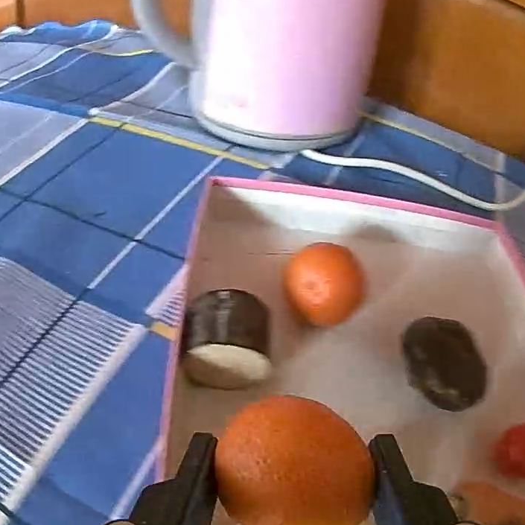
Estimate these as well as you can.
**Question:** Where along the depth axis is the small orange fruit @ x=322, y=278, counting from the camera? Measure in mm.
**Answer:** Close to 198 mm.

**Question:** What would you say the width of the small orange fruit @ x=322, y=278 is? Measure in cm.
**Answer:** Something like 3.6 cm.

